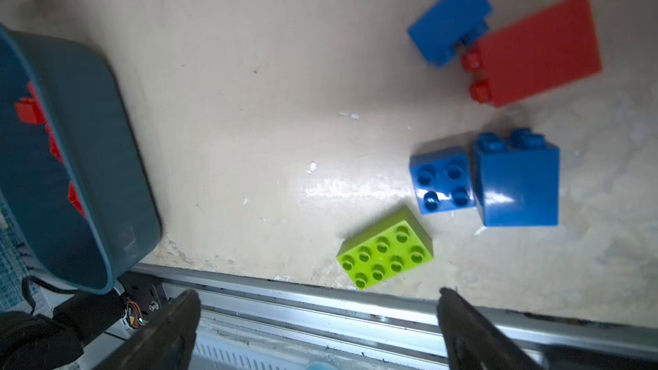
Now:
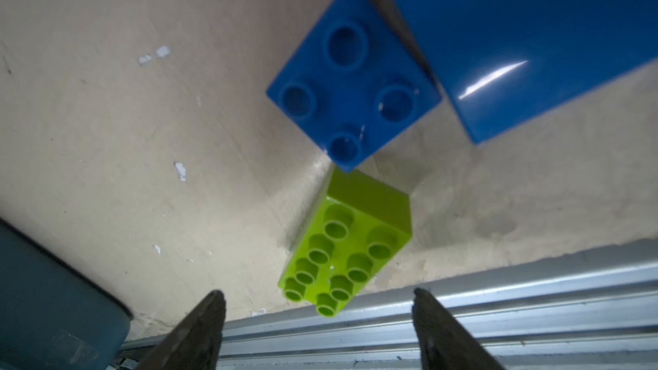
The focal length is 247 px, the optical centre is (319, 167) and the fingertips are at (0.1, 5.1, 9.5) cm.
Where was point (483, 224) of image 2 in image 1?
[461, 273]
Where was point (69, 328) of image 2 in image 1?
[133, 223]
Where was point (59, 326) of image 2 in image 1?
[128, 218]
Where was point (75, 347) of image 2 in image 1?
[131, 239]
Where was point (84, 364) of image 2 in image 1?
[128, 256]
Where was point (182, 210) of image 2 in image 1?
[290, 187]
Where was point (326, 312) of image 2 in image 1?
[359, 284]
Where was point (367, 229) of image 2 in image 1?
[412, 245]
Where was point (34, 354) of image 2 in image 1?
[110, 229]
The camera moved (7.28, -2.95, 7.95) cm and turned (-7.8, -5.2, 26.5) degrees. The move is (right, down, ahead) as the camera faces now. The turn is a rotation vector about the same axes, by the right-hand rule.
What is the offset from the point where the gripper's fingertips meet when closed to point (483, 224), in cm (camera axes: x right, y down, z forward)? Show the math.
In image 1: (461, 273)
Lens distortion: small, but non-square pixels can throw off triangulation
Depth by eye ≈ 9.4 cm
Right of the camera ≈ 6.2 cm
Down from the camera ≈ 2.0 cm
Offset = (right, down, depth) - fingertips = (6.2, 2.0, 9.4) - (0.1, 5.1, 9.5) = (6.1, -3.1, -0.1) cm
Would closing now pinch that exact spot? no
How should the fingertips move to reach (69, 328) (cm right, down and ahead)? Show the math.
In image 1: (133, 223)
Lens distortion: small
With the camera's turn undone = (133, 223) rotated by (7.8, 5.2, -26.5) degrees = (204, 252)
Shift in x = 204 - 69 = 135 px
Pixels from centre = 204 - 319 = -115 px
Depth = (focal length * move right - pixels from centre * move ahead) / shift = (247 * 7.28 - (-115) * 7.95) / 135 = (1798.16 - (-914.25)) / 135 = 2712.41 / 135 = 20.1 cm
Right of the camera ≈ -20.4 cm
Down from the camera ≈ 12.2 cm
Offset = (right, down, depth) - fingertips = (-20.4, 12.2, 20.1) - (0.1, 5.1, 9.5) = (-20.5, 7.1, 10.6) cm
Would closing now pinch that exact spot? no
